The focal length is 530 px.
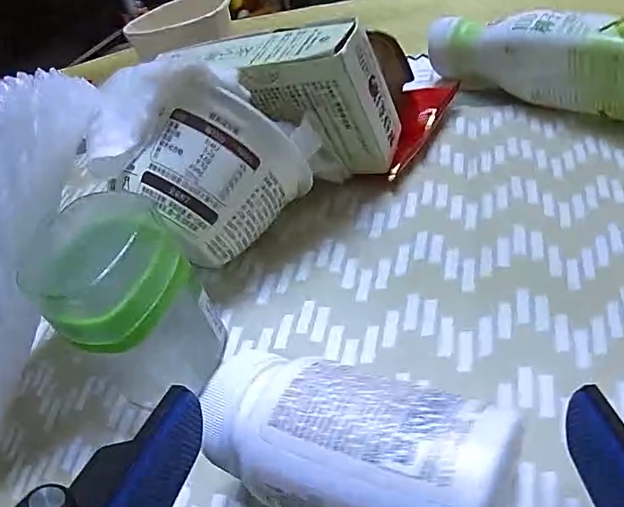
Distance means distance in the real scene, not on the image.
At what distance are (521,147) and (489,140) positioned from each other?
1.7 centimetres

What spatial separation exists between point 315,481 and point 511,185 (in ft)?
0.551

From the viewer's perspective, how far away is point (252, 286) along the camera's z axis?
8.74 inches

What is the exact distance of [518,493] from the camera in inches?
5.22

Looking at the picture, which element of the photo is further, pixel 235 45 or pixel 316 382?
pixel 235 45

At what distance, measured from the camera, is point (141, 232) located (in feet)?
0.538

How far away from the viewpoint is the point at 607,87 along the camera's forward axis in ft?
0.720

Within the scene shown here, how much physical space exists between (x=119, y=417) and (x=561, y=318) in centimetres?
17.1

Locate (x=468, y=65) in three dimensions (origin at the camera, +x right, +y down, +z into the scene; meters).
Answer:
(0.087, -0.107, 0.275)

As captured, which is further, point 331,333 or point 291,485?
point 331,333

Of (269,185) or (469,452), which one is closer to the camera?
(469,452)

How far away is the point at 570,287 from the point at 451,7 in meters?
0.268

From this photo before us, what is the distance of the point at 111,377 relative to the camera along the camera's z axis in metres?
0.191

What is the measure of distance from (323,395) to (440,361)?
0.206 feet

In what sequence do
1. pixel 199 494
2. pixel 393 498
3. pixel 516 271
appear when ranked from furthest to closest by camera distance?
pixel 516 271, pixel 199 494, pixel 393 498

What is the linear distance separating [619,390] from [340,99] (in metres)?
0.155

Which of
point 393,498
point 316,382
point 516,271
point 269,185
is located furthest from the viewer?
point 269,185

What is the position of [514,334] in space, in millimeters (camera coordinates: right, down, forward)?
(70, 29, 171)

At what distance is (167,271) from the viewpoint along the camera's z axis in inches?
6.57

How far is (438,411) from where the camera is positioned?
0.115 metres

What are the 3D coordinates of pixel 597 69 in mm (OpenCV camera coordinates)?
(137, -92, 218)

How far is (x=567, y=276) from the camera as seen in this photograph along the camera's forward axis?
0.183m

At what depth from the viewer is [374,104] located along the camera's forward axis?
0.727 feet
